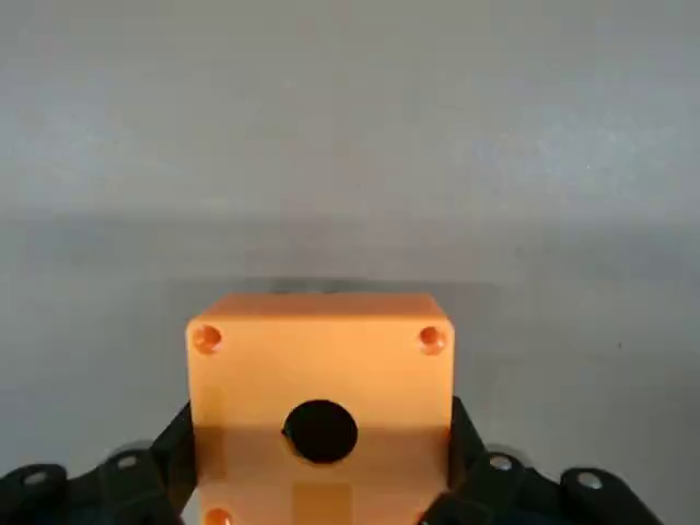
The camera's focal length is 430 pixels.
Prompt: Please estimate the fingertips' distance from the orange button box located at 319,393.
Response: 38 mm

